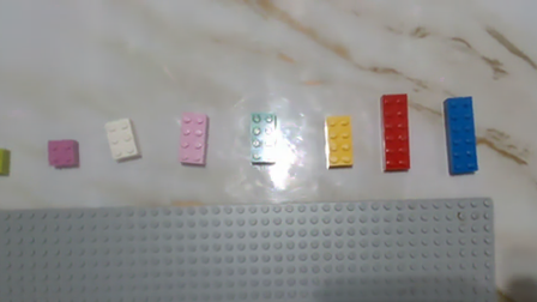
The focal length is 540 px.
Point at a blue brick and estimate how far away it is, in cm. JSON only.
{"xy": [459, 109], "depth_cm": 34.5}
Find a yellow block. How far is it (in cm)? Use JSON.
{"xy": [339, 150], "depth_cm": 34.6}
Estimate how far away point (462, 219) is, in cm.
35.0
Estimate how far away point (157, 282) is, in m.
0.350
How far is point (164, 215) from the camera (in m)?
0.351
